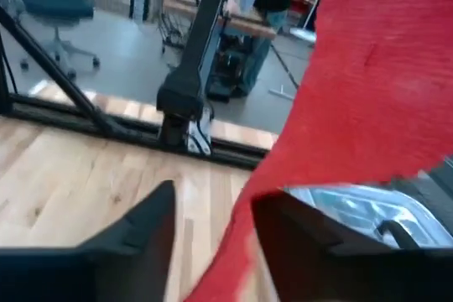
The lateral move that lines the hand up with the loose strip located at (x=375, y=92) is 4.7 cm to the right.
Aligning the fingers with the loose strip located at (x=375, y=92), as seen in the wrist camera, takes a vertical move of 4.3 cm up.
